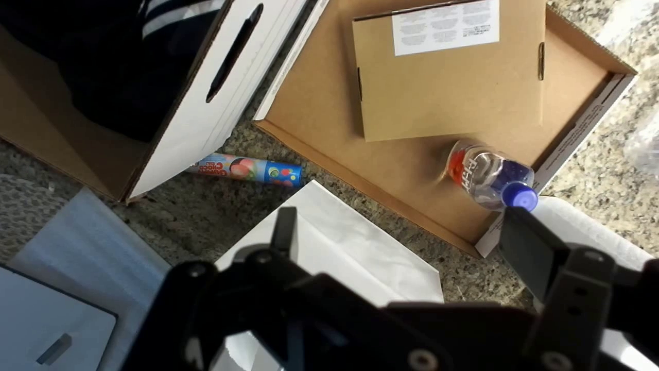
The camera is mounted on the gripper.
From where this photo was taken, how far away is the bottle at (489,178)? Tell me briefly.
The bottle at (489,178) sits 43.9 centimetres from the camera.

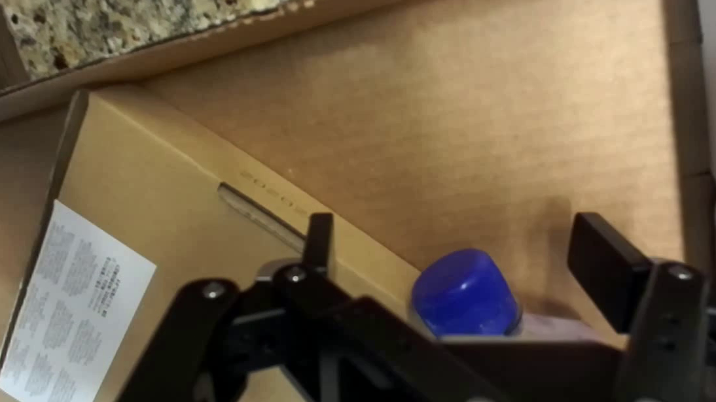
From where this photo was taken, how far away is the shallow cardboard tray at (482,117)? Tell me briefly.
The shallow cardboard tray at (482,117) sits 17.1 centimetres from the camera.

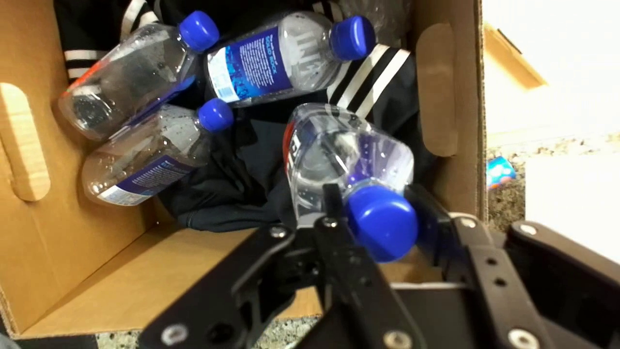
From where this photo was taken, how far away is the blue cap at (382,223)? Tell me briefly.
The blue cap at (382,223) sits 14.4 centimetres from the camera.

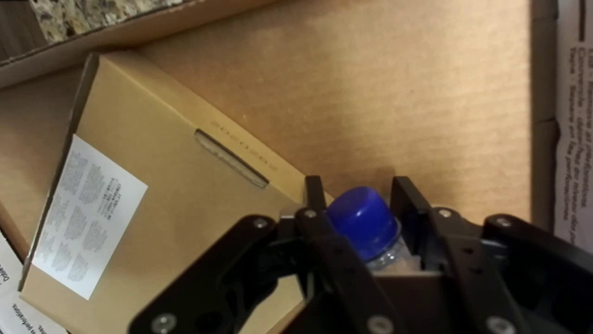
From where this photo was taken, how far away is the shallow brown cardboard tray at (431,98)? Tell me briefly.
The shallow brown cardboard tray at (431,98) sits 16.2 centimetres from the camera.

